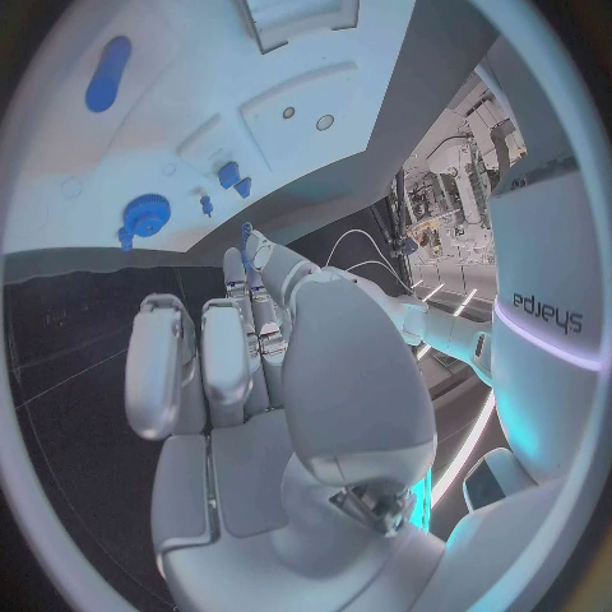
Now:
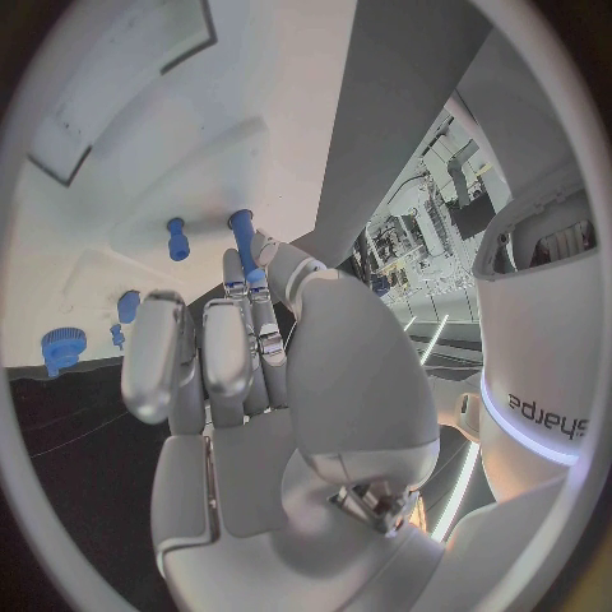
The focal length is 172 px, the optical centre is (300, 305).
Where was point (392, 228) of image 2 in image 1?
[429, 186]
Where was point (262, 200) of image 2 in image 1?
[342, 111]
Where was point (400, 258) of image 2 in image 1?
[435, 218]
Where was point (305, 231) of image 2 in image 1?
[359, 150]
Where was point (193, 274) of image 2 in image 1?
[276, 162]
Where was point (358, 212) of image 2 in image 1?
[401, 146]
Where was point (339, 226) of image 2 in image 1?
[385, 155]
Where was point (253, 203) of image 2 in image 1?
[335, 113]
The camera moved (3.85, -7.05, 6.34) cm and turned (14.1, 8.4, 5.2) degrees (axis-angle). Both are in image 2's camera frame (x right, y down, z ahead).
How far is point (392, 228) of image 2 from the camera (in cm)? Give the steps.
Same point in image 1: (429, 186)
Lens distortion: too large to triangulate
Depth by eye ≈ 299.7 cm
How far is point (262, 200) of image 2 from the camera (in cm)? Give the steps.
Same point in image 1: (342, 111)
Lens distortion: too large to triangulate
Depth by eye ≈ 13.0 cm
